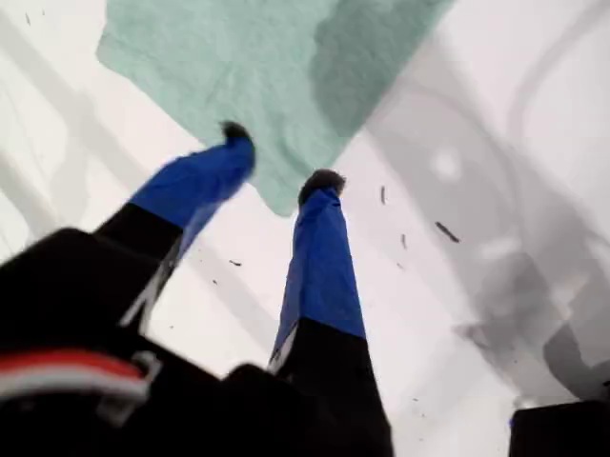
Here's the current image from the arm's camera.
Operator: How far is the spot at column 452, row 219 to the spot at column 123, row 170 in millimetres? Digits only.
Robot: 257
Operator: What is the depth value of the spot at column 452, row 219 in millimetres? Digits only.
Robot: 243
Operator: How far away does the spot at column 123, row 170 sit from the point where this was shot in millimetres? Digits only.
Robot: 370
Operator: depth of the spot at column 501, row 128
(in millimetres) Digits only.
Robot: 216
